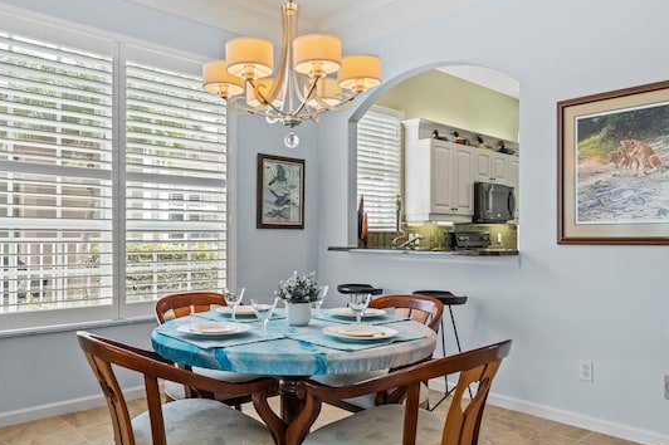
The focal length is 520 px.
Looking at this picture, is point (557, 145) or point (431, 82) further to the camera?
point (431, 82)

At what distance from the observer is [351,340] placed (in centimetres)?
201

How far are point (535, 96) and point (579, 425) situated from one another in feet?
6.92

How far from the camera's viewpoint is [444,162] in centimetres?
589

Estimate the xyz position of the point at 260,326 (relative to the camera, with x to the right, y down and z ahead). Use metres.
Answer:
(-0.33, 0.46, 2.29)

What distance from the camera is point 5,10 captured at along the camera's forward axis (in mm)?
3102

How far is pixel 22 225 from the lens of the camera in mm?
3125

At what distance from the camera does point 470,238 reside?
6.53 metres

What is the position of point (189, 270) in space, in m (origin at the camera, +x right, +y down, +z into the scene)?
(-1.12, 0.37, 3.97)

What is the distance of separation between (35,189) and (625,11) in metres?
3.71

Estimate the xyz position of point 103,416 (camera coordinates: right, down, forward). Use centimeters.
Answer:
(-149, 126, 328)

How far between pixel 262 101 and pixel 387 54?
2.04 m

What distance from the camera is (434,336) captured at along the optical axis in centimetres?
225

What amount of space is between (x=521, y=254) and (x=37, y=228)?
3.15 m

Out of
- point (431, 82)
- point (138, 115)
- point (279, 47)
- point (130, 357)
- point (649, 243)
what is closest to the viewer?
point (130, 357)

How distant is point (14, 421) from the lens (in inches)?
122

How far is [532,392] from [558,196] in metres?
1.30

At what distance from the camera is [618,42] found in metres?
3.18

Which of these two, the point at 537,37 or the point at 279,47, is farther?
the point at 279,47

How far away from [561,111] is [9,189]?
346 centimetres

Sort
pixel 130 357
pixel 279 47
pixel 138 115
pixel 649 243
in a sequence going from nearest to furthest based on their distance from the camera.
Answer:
pixel 130 357 → pixel 649 243 → pixel 138 115 → pixel 279 47

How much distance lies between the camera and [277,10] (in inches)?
176
